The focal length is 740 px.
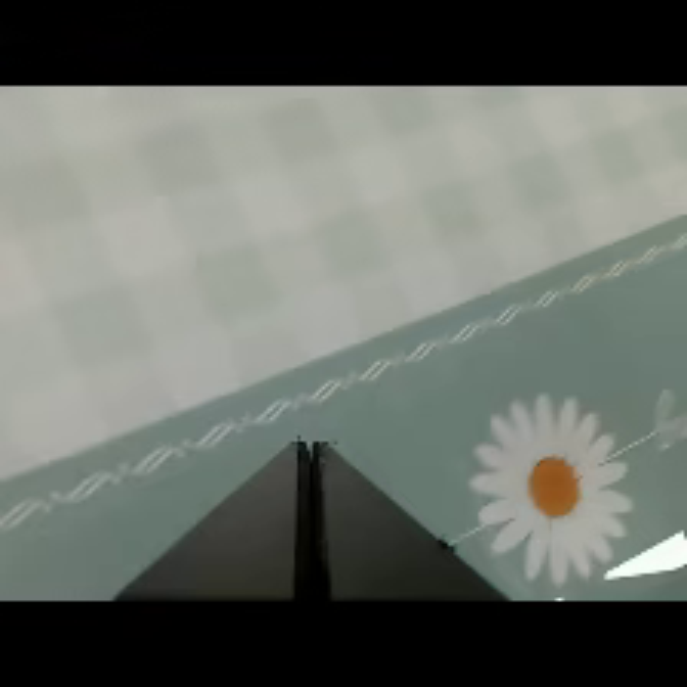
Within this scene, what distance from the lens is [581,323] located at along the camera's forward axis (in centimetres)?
50.0

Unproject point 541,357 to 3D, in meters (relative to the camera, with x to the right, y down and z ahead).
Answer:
(0.145, 0.001, 0.481)

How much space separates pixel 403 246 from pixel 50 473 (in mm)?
244

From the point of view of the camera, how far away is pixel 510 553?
17.51 inches

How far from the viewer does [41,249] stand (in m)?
0.377

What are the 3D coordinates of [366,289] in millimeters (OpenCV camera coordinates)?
(28, -39, 443)

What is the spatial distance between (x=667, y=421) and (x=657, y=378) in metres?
0.030

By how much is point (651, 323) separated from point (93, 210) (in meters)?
0.384

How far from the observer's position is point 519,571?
44.5 cm

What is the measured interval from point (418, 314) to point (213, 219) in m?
0.137

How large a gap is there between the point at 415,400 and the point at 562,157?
222 millimetres

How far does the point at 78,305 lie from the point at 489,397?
249 mm

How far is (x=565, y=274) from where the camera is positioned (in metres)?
0.504

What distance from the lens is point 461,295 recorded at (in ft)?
1.535

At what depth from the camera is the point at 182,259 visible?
40.4 cm

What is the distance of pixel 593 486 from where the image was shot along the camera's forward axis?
0.477 m

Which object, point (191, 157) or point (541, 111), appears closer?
point (191, 157)

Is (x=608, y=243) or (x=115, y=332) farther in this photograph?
(x=608, y=243)

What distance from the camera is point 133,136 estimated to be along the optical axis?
0.408 metres

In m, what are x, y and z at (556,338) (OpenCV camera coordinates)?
(0.157, -0.011, 0.489)
